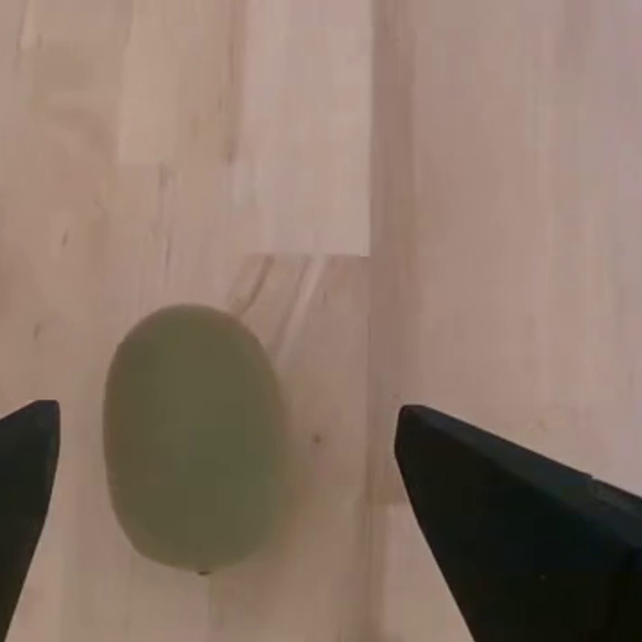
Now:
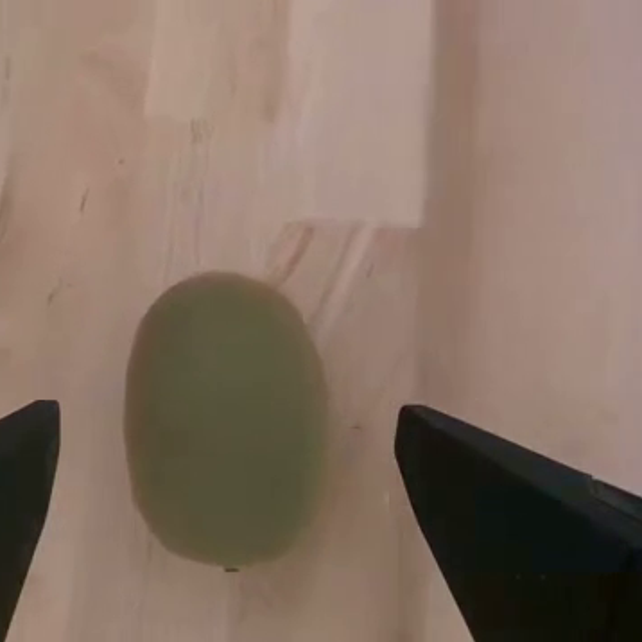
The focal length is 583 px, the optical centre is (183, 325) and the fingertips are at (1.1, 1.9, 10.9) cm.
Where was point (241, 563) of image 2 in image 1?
[214, 566]
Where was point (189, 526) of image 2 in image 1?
[166, 532]
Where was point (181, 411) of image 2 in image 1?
[151, 428]
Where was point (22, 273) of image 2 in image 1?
[9, 309]
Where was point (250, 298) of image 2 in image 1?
[215, 328]
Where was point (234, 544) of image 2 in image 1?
[209, 547]
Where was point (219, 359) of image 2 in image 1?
[184, 381]
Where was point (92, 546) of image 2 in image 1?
[78, 556]
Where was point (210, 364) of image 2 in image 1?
[176, 386]
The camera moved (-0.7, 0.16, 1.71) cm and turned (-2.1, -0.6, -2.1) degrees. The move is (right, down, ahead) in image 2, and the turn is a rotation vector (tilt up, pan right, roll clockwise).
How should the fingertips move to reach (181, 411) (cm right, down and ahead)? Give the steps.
Same point in image 1: (151, 428)
Lens distortion: small
With the camera's turn undone = (151, 428) rotated by (2.1, 0.6, 2.1) degrees = (154, 405)
Disparity in x = 154 - 181 = -27 px
Pixels from centre = 154 - 183 = -29 px
Depth = (focal length * move right - pixels from centre * move ahead) / disparity = (583 * (-0.7) - (-29) * 1.71) / (-27) = (-408.1 - (-49.59)) / (-27) = -358.51 / (-27) = 13.3 cm
Right of the camera = (x - centre x) * depth / focal length = (181 - 183) * 13.3 / 583 = 0.0 cm
Down from the camera = (y - centre y) * depth / focal length = (411 - 325) * 13.3 / 583 = 2.0 cm
Offset = (right, down, depth) - fingertips = (0.0, 2.0, 13.3) - (1.1, 1.9, 10.9) = (-1.1, 0.1, 2.4) cm
Between the fingers? no
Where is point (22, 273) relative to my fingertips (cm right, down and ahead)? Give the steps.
Same point in image 1: (9, 309)
Lens distortion: small
With the camera's turn undone = (9, 309) rotated by (2.1, 0.6, 2.1) degrees = (16, 281)
Disparity in y = 281 - 273 = 8 px, too small to triangulate
Depth: about 19.4 cm
Right of the camera = (x - centre x) * depth / focal length = (22 - 183) * 19.4 / 583 = -5.4 cm
Down from the camera = (y - centre y) * depth / focal length = (273 - 325) * 19.4 / 583 = -1.7 cm
Offset = (right, down, depth) - fingertips = (-5.4, -1.7, 19.4) - (1.1, 1.9, 10.9) = (-6.5, -3.6, 8.5) cm
Between the fingers? no
